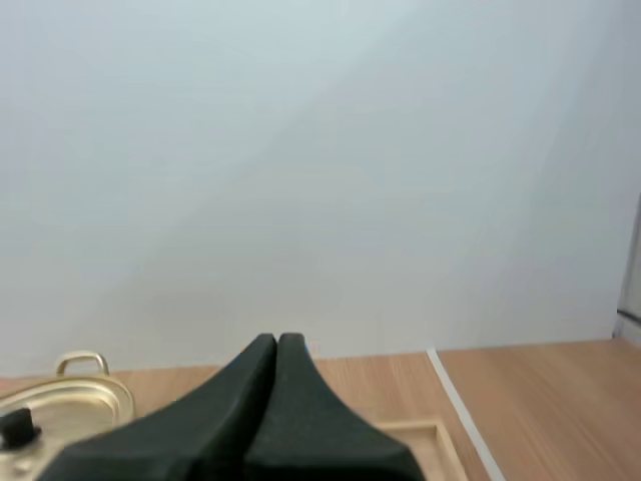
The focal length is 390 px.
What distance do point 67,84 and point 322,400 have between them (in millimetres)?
478

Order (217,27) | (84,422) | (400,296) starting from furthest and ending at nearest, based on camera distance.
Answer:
(400,296) → (217,27) → (84,422)

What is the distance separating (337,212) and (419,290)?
15.0cm

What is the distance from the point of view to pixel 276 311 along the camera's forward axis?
0.508 m

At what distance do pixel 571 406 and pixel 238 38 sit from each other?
1.749ft

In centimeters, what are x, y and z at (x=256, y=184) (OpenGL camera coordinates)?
(-7.7, 6.9, -45.4)

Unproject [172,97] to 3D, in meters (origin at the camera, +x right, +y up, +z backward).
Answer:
(-0.163, 0.160, -0.420)

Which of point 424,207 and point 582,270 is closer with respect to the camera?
point 424,207

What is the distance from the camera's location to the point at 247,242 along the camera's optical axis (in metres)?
0.476

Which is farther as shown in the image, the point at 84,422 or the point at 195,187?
the point at 195,187

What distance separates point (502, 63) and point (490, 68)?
0.046 feet

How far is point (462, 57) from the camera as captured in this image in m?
0.419

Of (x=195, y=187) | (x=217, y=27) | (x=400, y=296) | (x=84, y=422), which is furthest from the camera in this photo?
(x=400, y=296)

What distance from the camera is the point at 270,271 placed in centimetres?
48.9

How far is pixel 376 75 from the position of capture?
421 millimetres

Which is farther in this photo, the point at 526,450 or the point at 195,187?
the point at 195,187

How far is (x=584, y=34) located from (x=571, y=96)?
0.063 meters

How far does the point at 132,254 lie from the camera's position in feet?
1.563

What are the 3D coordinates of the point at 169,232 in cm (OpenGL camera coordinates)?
(-18.6, 1.4, -46.9)

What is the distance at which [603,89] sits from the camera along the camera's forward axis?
43.4cm

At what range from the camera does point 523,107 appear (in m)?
0.437

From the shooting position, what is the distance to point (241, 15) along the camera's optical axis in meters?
0.397

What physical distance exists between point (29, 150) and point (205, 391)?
489 mm
